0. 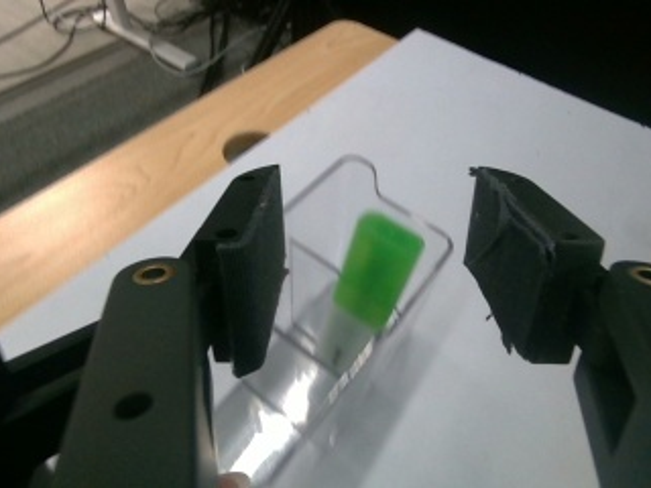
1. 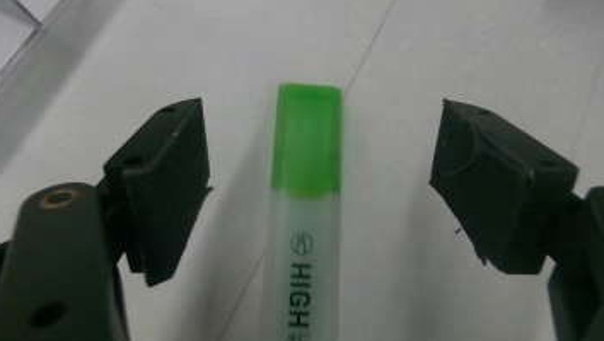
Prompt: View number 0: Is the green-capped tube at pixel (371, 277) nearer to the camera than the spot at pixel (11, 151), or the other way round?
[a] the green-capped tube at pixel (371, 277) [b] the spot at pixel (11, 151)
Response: a

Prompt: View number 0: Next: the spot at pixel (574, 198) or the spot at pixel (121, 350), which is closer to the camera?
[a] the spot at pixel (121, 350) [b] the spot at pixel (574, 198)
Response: a

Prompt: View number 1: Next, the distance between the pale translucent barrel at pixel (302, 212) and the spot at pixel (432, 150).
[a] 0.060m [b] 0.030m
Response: a

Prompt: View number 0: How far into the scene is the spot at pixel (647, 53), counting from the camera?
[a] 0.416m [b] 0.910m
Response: b

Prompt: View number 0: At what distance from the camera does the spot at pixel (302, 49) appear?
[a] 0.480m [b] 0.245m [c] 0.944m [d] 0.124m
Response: a

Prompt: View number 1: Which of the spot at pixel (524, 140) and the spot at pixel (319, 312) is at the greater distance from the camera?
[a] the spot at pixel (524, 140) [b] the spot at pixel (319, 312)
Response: b

